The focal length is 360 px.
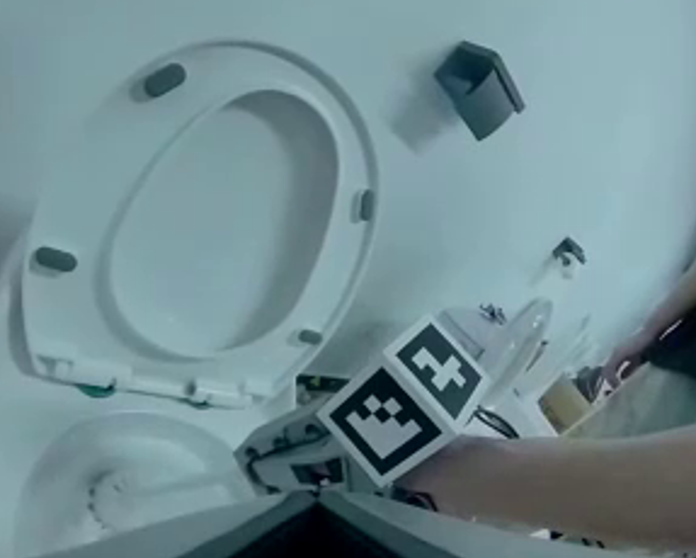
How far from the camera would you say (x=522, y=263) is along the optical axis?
4.623ft

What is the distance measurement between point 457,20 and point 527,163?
52.1 centimetres

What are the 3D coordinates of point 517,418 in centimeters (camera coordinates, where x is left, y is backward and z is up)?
(-79.2, -155.7, -62.9)

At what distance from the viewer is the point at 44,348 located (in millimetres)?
300

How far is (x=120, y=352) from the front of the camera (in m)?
0.361

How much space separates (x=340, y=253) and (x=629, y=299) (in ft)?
9.536

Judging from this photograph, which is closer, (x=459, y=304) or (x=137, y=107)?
(x=137, y=107)

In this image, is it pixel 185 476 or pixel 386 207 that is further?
pixel 386 207

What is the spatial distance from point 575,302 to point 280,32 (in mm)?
2009

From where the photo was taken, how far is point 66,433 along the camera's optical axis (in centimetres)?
30.8

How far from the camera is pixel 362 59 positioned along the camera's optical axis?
2.159 ft

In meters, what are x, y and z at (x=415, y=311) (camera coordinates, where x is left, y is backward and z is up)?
(-0.241, -1.288, -0.114)

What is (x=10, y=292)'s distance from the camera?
0.871 ft

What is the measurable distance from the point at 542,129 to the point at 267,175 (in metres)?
0.938

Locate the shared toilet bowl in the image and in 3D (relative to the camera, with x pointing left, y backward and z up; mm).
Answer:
(105, 474), at (314, -378, -255)

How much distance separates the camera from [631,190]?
1.466 metres

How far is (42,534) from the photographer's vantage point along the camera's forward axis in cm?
26.5

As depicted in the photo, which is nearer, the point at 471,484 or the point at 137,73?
the point at 471,484
